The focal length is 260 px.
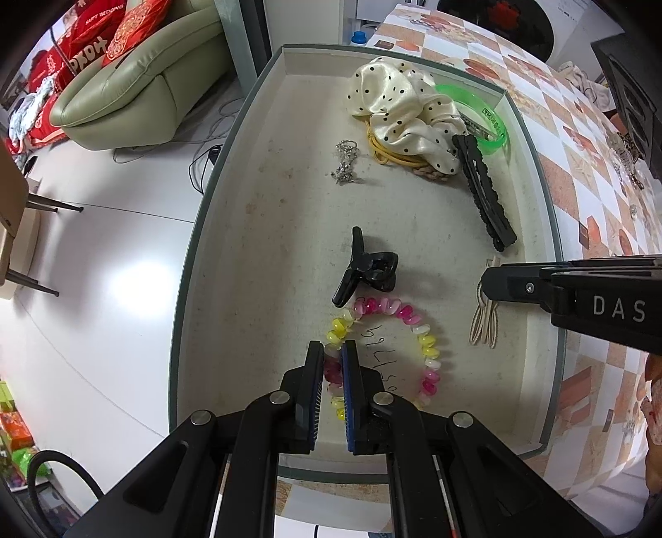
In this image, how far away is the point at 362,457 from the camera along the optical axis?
0.11 metres

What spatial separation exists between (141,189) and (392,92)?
1096mm

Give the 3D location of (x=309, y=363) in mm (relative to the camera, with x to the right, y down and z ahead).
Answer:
(-10, 33, 100)

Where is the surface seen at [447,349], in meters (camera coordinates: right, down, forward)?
(0.064, 0.038, 0.131)

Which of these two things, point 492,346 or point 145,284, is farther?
point 145,284

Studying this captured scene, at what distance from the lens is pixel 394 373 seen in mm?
128

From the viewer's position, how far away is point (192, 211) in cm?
75.9

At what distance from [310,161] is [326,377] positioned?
0.13 meters

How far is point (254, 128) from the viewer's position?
0.483ft

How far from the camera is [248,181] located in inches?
5.89

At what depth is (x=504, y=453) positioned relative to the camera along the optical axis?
47 millimetres

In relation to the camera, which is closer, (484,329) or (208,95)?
(484,329)

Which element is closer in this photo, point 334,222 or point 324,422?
point 324,422

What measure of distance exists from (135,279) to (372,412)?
3.174 ft

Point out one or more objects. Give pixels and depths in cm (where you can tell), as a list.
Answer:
- beige hair clip (483, 327): 13.3 cm
- shallow tray (215, 195): 11.9 cm
- pink-and-yellow bead bracelet (428, 364)

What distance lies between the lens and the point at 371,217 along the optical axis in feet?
0.47

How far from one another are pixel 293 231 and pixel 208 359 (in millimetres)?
85

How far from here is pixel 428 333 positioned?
132mm
